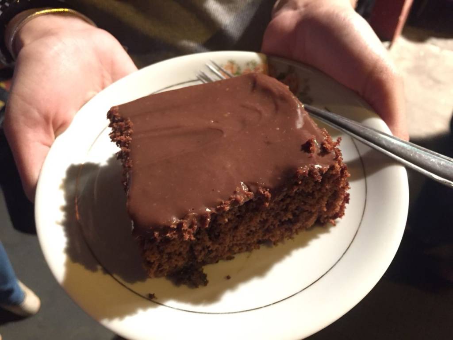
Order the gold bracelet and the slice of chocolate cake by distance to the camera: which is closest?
the slice of chocolate cake
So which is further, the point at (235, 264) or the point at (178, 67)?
the point at (178, 67)
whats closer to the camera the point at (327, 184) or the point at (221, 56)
the point at (327, 184)
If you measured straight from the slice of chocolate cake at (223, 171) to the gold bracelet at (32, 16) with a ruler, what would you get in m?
0.194 meters
